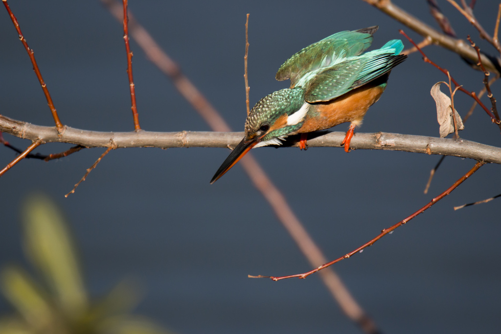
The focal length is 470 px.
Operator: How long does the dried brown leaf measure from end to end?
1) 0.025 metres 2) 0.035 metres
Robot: 2)
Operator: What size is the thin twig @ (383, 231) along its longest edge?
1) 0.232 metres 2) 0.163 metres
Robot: 2)
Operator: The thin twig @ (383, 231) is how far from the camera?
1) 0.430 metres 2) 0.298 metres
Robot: 2)
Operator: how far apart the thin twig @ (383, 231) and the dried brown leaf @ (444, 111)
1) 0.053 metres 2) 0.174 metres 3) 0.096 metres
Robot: 3)
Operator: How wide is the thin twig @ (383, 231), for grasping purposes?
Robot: 0.003 metres
